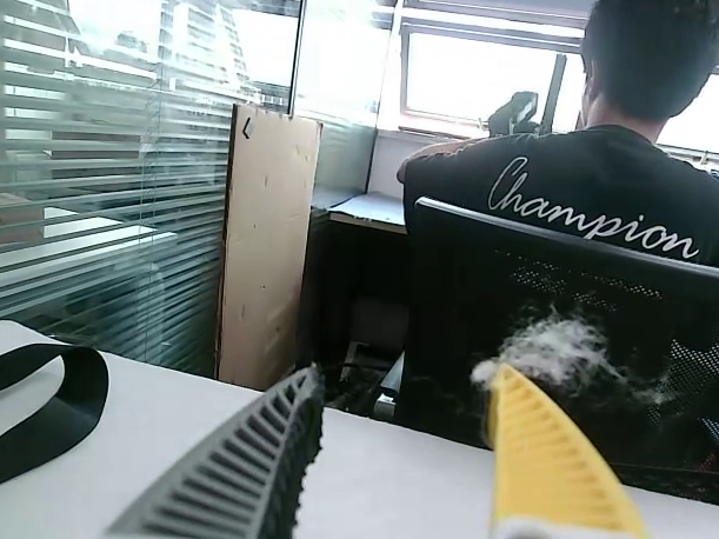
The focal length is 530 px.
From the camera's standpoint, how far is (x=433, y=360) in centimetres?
63.9

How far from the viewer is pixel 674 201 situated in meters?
0.654

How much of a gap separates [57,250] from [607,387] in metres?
0.683

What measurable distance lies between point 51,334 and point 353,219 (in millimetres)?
956

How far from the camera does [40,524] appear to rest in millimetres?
314

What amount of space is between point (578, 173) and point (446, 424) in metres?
0.363

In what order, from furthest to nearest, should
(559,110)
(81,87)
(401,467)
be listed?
(559,110) → (81,87) → (401,467)

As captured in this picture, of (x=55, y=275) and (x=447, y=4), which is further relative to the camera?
(x=447, y=4)

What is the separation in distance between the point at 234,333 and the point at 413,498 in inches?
29.45

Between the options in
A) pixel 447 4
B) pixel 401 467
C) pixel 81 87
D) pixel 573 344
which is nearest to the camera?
pixel 401 467

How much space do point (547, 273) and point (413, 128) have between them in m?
1.720

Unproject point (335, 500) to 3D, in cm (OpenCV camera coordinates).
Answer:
(-1.6, 16.0, 36.9)

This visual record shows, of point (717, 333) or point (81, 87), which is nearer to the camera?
point (717, 333)

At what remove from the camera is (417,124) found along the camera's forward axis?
2174mm

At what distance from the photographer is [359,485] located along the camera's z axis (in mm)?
387

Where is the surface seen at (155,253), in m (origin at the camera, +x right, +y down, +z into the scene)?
(-0.328, -0.026, 0.859)

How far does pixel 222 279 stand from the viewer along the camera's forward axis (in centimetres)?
99.4

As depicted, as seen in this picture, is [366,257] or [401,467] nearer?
[401,467]

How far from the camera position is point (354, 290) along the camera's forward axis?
2005mm

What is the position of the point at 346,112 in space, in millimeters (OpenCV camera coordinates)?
(-38, -468, 1579)

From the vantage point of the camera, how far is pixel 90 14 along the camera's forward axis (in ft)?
2.139

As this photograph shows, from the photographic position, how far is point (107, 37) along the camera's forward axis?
26.92 inches

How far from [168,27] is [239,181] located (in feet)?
0.928
